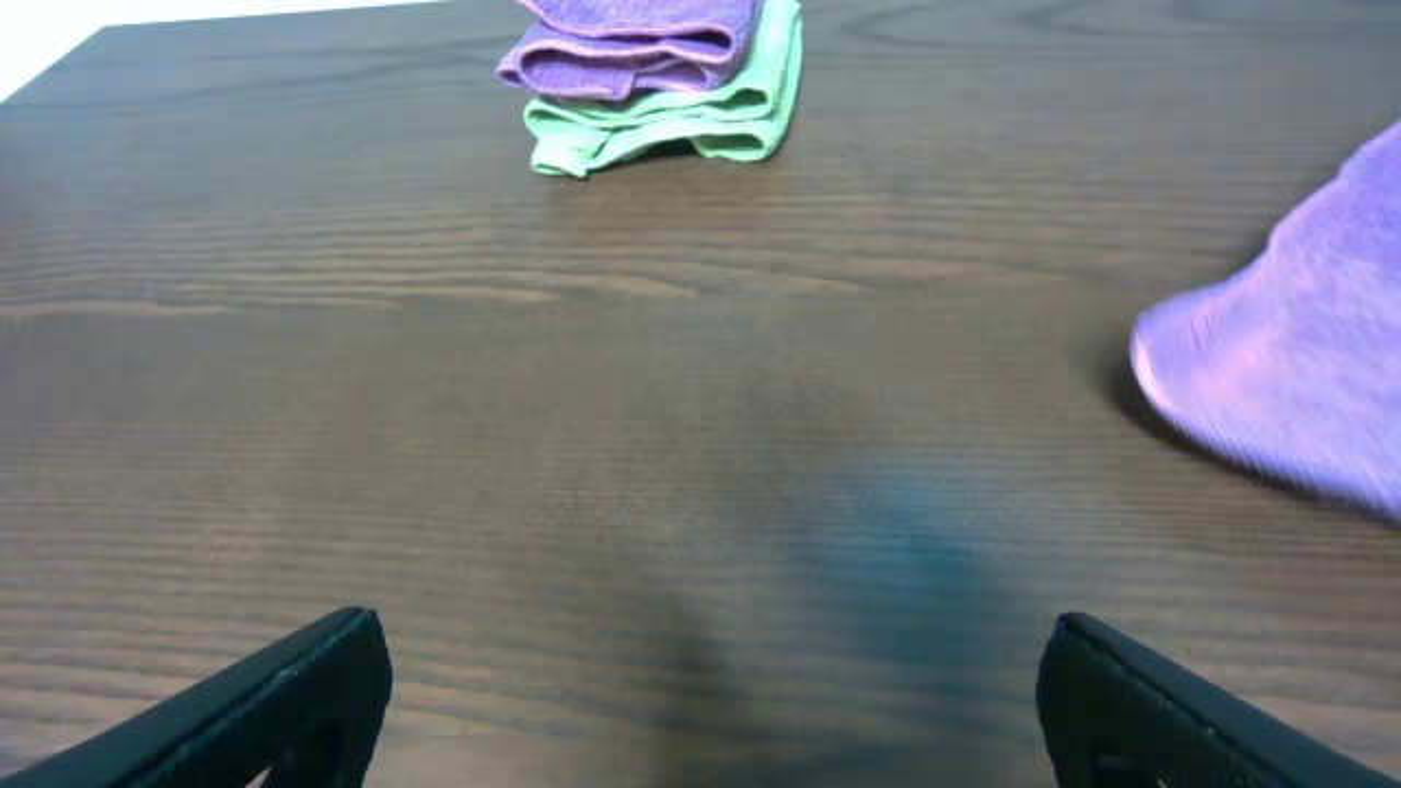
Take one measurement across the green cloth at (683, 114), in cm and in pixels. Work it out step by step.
Real size ≈ 16.3 cm
Edges: (543, 174), (801, 65)
Size in pixels = √((801 - 543)² + (174 - 65)²) = 280 px
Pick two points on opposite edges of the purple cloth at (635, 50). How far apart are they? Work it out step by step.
Real size ≈ 11.4 cm
Edges: (513, 50), (747, 50)
Size in pixels = 747 - 513 = 234 px
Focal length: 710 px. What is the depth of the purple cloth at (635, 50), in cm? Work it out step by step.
Depth = focal length · real size / size in pixels = 710 · 11.4 / 234 = 34.6 cm
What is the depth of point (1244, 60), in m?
0.397
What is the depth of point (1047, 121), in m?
0.374
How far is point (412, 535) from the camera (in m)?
0.247
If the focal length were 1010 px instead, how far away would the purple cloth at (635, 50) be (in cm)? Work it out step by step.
Depth = focal length · real size / size in pixels = 1010 · 11.4 / 234 = 49.2 cm
